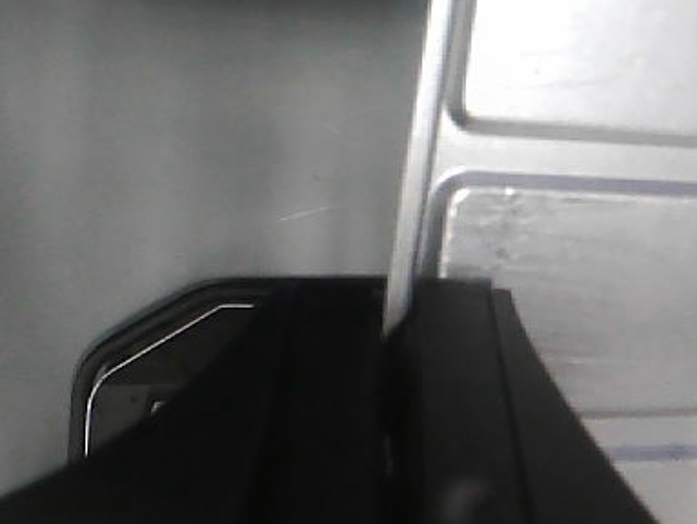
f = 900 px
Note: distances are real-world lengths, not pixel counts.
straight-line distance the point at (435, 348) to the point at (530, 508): 30 mm
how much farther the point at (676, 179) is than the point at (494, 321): 35 mm
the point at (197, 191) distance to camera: 1003 mm
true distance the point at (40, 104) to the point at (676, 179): 905 mm
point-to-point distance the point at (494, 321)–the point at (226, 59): 897 mm
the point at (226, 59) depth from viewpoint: 970 mm
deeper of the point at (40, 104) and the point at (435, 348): the point at (40, 104)
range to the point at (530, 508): 81 mm
